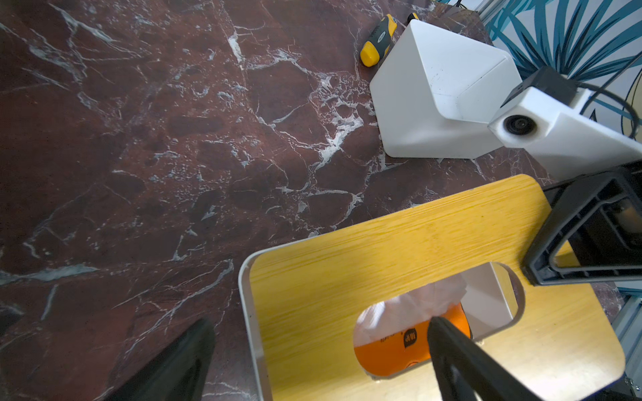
- Tell me the end-effector-frame translation to the white container @ <444, 80>.
- right by 20.8 cm, up by 8.6 cm, forward by 35.7 cm
